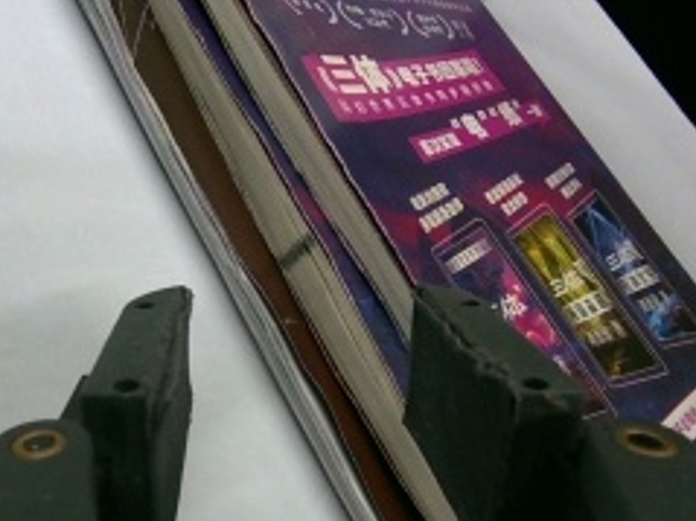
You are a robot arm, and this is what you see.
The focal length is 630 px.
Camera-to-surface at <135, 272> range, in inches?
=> 6
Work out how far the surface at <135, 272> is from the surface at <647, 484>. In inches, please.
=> 4
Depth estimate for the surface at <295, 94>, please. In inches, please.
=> 7
